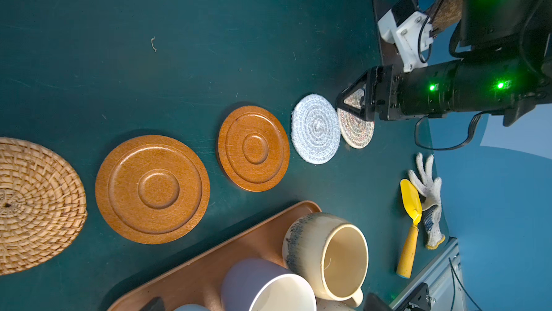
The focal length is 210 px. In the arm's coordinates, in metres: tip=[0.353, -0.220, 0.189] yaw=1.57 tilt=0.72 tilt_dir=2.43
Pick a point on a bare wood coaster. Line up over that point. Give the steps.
Bare wood coaster: pixel (152, 180)
Where the gripper would land: (193, 227)
Error right in the image ≈ -0.043 m
Error up in the image ≈ 0.049 m
Image right, in the arm's axes = (cos(yaw), sin(yaw)) = (cos(1.57), sin(1.57)) = (0.001, 1.000)
Image up, in the arm's axes = (-sin(yaw), cos(yaw)) = (-1.000, 0.001)
Move = error right × image right + error up × image up = -0.043 × (0.001, 1.000) + 0.049 × (-1.000, 0.001) = (-0.049, -0.043) m
Target = tip + move = (0.353, -0.220) + (-0.049, -0.043) = (0.304, -0.263) m
Distance to move = √((-0.049)² + (-0.043)²) = 0.065 m
Lined up before moving (within 0.02 m)? 0.065 ≥ 0.02, so no
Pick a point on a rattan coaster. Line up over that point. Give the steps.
Rattan coaster: pixel (29, 212)
Where the gripper would land: (193, 227)
Error right in the image ≈ -0.136 m
Error up in the image ≈ 0.023 m
Image right, in the arm's axes = (cos(yaw), sin(yaw)) = (cos(1.57), sin(1.57)) = (0.001, 1.000)
Image up, in the arm's axes = (-sin(yaw), cos(yaw)) = (-1.000, 0.001)
Move = error right × image right + error up × image up = -0.136 × (0.001, 1.000) + 0.023 × (-1.000, 0.001) = (-0.023, -0.136) m
Target = tip + move = (0.353, -0.220) + (-0.023, -0.136) = (0.330, -0.356) m
Distance to move = √((-0.023)² + (-0.136)²) = 0.138 m
Lined up before moving (within 0.02 m)? 0.138 ≥ 0.02, so no
